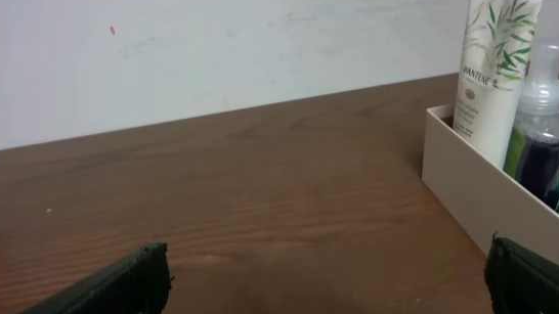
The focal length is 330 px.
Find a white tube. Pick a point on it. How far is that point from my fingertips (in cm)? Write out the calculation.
Where the fingertips would meet: pixel (317, 257), depth ≈ 9.5 cm
White tube: pixel (504, 5), depth ≈ 24.0 cm
Ahead = object depth - fingertip depth = 24.0 - 9.5 = 14.5 cm
Right of the fingertips ≈ 13.4 cm
Down from the fingertips ≈ -13.1 cm
Straight-line distance = sqrt(ahead^2 + right^2 + down^2) = sqrt(14.5^2 + 13.4^2 + (-13.1)^2) = 23.7 cm
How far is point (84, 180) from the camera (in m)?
0.46
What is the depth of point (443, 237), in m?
0.31
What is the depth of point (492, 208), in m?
0.26
